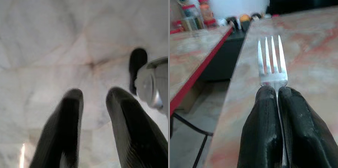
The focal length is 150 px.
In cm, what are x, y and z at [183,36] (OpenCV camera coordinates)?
(-35.4, -23.6, 76.9)

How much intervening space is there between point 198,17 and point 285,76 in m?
1.327

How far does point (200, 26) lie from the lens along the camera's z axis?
1.246 metres

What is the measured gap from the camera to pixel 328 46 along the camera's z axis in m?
0.368

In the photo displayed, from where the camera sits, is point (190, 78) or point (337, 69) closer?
point (337, 69)

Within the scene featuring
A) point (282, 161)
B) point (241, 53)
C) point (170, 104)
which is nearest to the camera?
point (282, 161)

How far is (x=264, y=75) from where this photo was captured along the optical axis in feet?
0.411

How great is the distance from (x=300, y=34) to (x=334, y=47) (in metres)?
0.158

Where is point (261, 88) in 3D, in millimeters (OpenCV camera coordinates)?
(5, 3, 97)

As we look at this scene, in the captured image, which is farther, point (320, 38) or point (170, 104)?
point (320, 38)

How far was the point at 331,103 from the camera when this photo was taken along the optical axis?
20.7cm

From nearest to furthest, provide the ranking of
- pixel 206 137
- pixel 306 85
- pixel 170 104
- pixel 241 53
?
pixel 306 85 < pixel 170 104 < pixel 241 53 < pixel 206 137

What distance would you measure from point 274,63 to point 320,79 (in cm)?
16.0

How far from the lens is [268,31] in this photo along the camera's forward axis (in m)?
0.588

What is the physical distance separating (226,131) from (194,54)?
1.222 feet

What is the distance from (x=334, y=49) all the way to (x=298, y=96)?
32.9 centimetres

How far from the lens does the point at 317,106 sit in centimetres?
20.7

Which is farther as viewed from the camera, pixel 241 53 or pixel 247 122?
pixel 241 53

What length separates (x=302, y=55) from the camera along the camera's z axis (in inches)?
13.83

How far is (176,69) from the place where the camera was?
41.9cm

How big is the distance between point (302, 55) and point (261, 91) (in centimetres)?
28.8

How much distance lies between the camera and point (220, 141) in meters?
0.191

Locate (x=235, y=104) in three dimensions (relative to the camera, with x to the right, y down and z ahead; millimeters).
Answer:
(-30, 32, 241)
